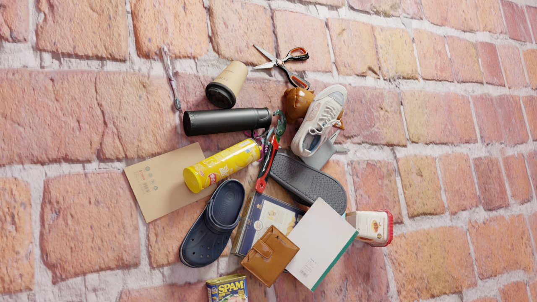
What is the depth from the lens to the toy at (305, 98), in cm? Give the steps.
Edge pixels: (284, 104), (343, 111)
True size parallel to the image plane ≈ 18.6 cm
Apparent size = √((343 − 284)² + (111 − 104)²) = 59 px
Focal length ≈ 380 px
Distance from the camera = focal length × true size ÷ apparent size = 380 × 18.6 ÷ 59 = 119.8 cm
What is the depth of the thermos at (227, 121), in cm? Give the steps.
Edge pixels: (182, 123), (271, 119)
True size parallel to the image plane ≈ 24.6 cm
Apparent size = √((271 − 182)² + (123 − 119)²) = 89 px
Distance from the camera = focal length × true size ÷ apparent size = 380 × 24.6 ÷ 89 = 105.0 cm
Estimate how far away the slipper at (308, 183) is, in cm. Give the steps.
Edge pixels: (271, 167), (347, 204)
True size parallel to the image plane ≈ 25.0 cm
Apparent size = √((347 − 271)² + (204 − 167)²) = 85 px
Distance from the camera = focal length × true size ÷ apparent size = 380 × 25.0 ÷ 85 = 111.8 cm
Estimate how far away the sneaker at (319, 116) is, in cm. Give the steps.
Edge pixels: (339, 84), (303, 157)
True size parallel to the image plane ≈ 23.3 cm
Apparent size = √((339 − 303)² + (157 − 84)²) = 81 px
Distance from the camera = focal length × true size ÷ apparent size = 380 × 23.3 ÷ 81 = 109.3 cm
